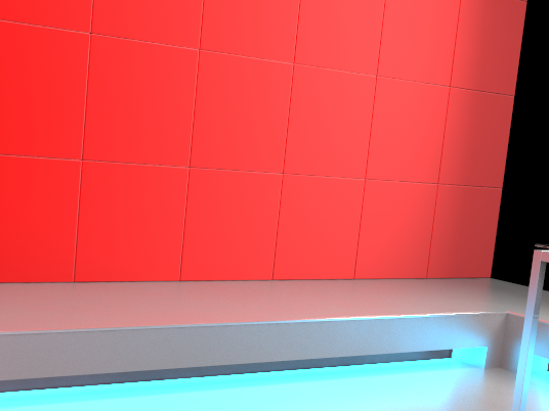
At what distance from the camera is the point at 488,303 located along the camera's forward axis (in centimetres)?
421

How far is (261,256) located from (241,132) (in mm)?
582

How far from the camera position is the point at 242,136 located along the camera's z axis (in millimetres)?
4056

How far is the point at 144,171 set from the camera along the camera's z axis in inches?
149

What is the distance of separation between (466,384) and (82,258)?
1632 mm

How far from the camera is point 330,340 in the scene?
344cm

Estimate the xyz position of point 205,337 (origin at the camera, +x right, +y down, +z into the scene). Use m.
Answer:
(-0.24, 0.46, 3.11)

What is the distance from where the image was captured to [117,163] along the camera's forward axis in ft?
12.2

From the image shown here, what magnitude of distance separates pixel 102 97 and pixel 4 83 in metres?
0.41

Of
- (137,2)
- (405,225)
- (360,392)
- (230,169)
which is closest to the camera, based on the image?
(360,392)

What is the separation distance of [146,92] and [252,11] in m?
0.63

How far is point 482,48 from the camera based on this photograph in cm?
487

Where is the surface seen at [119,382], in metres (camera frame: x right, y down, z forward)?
(-0.55, 0.63, 3.15)

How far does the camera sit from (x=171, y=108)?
3.84 meters

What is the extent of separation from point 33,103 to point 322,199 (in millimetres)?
1498

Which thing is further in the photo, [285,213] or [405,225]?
[405,225]

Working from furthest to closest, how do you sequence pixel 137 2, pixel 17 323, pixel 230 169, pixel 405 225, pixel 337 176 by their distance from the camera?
pixel 405 225
pixel 337 176
pixel 230 169
pixel 137 2
pixel 17 323

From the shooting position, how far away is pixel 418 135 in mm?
4673

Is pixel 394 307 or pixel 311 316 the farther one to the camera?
pixel 394 307

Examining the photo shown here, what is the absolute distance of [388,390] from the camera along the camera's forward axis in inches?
136

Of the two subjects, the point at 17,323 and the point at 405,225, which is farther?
the point at 405,225

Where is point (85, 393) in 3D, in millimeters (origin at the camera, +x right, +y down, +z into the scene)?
(-634, 631, 2988)

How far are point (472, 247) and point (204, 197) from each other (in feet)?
5.72
